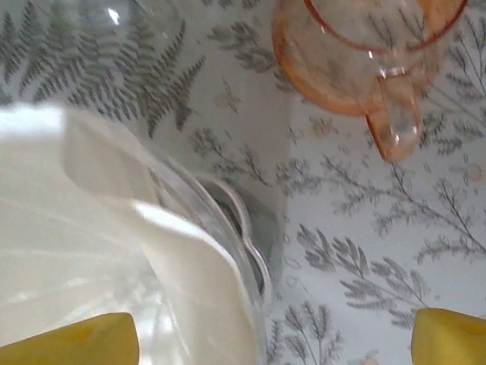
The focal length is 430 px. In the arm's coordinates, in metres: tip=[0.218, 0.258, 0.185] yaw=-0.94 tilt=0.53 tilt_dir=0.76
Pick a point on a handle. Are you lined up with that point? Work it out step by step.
Handle: pixel (394, 125)
Going straight down, the gripper lands at: (291, 248)
Error right in the picture ≈ 0.048 m
Error up in the picture ≈ 0.061 m
Picture right, in the arm's axes = (cos(yaw), sin(yaw)) = (cos(-0.94), sin(-0.94)) = (0.590, -0.808)
Picture up, in the arm's axes = (-sin(yaw), cos(yaw)) = (0.808, 0.590)
Move = error right × picture right + error up × picture up = 0.048 × (0.590, -0.808) + 0.061 × (0.808, 0.590) = (0.078, -0.003) m
Target = tip + move = (0.218, 0.258) + (0.078, -0.003) = (0.296, 0.255) m
Length of the move = √(0.078² + (-0.003)²) = 0.078 m
Lined up (within 0.02 m)? 0.078 ≥ 0.02, so no
